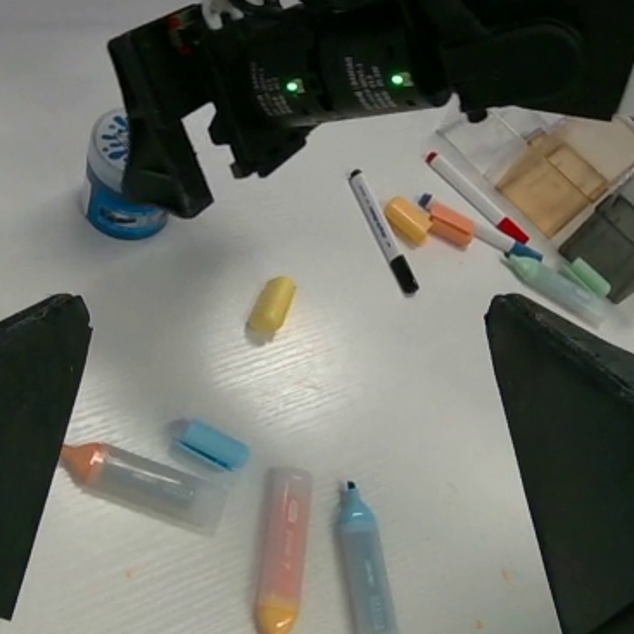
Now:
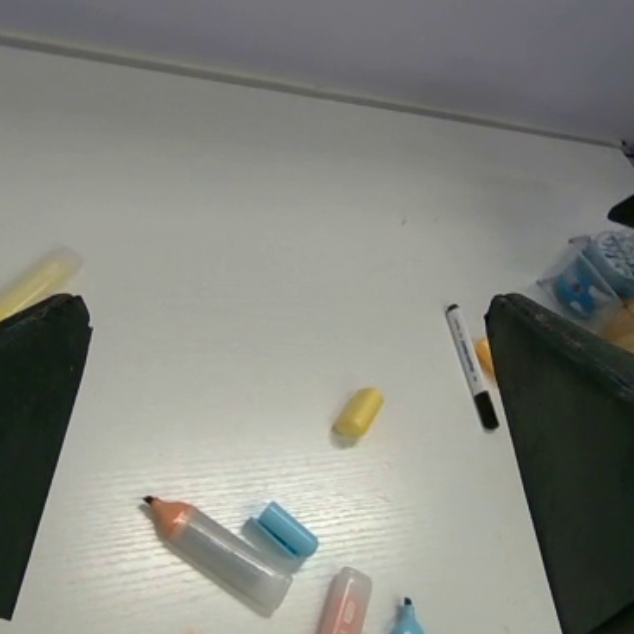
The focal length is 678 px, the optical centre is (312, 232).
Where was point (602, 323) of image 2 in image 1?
[508, 165]
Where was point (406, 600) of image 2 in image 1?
[350, 484]
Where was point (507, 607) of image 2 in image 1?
[448, 464]
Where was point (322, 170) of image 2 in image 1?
hidden
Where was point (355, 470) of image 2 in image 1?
[277, 366]
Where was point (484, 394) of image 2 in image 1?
[400, 259]
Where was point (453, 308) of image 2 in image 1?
[356, 174]
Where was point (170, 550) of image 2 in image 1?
[90, 494]
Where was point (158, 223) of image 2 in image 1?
[8, 138]
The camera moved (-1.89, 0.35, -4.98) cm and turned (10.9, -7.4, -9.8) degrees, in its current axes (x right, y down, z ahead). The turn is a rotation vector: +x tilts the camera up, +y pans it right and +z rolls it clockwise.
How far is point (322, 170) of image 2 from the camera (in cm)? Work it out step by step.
Same point in image 1: hidden, so can't triangulate
Depth by eye ≈ 70.1 cm
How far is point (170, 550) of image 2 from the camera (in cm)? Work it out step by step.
Same point in image 1: (90, 494)
Lens distortion: small
With the camera's turn undone = (90, 494) rotated by (-10.9, 7.4, 9.8) degrees = (114, 603)
Shift in x = 114 - 170 = -56 px
Pixels from centre = 114 - 312 = -198 px
Depth = (focal length * move right - pixels from centre * move ahead) / shift = (678 * (-1.89) - (-198) * (-4.98)) / (-56) = (-1281.42 - 986.04) / (-56) = -2267.46 / (-56) = 40.5 cm
